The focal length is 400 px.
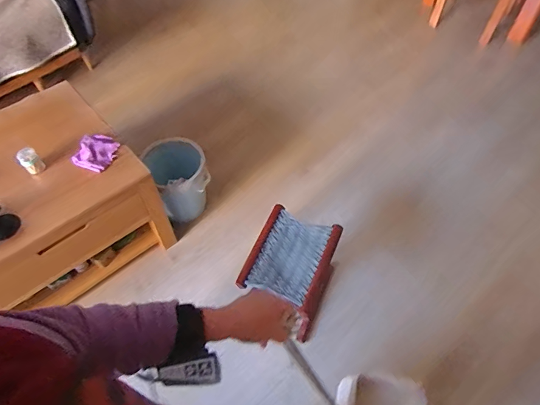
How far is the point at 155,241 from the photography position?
1531 millimetres

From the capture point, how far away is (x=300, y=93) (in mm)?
2134

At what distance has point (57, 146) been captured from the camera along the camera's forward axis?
4.624 ft

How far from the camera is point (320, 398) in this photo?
4.110 ft

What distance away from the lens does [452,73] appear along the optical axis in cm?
219.7

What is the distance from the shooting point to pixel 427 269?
1.56 metres

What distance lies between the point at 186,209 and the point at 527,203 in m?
1.49

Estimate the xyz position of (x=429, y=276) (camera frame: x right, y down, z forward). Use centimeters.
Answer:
(61.4, 28.4, 154.3)

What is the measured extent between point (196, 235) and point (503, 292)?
3.851ft

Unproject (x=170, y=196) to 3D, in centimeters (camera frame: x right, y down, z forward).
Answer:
(-36.5, -2.1, 147.2)

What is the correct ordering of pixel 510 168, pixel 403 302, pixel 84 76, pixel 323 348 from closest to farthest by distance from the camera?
pixel 323 348, pixel 403 302, pixel 510 168, pixel 84 76

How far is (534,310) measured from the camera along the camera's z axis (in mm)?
1440

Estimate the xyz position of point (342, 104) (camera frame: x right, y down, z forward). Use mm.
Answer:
(372, -504, 2071)

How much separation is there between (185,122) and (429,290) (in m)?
1.35

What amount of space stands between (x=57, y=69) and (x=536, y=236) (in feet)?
7.71

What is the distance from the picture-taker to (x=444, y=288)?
1.51 m

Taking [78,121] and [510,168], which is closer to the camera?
[78,121]

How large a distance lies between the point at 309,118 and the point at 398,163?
502 millimetres

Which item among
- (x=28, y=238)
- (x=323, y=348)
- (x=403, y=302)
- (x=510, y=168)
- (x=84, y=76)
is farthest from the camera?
(x=84, y=76)

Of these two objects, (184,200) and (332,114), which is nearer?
(184,200)

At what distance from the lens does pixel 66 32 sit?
6.218 ft

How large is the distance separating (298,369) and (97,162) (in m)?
0.92
